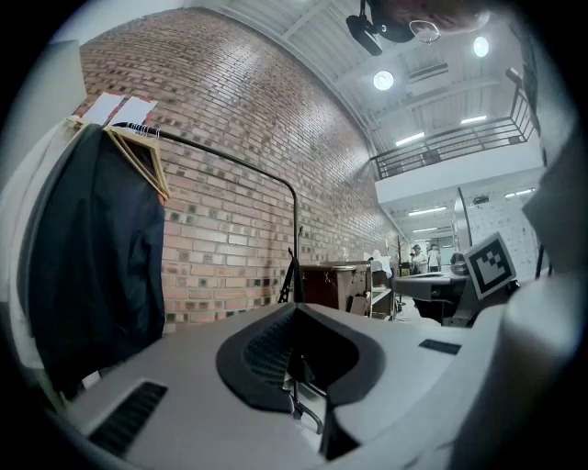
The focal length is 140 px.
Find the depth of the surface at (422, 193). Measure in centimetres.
292.4 cm

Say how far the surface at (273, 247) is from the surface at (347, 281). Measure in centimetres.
53.4 cm

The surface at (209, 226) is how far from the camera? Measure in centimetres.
67.9 cm

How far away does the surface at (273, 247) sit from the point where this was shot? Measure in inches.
37.5 in

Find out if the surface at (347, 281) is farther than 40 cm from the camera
yep

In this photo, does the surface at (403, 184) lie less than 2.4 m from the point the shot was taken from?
nope

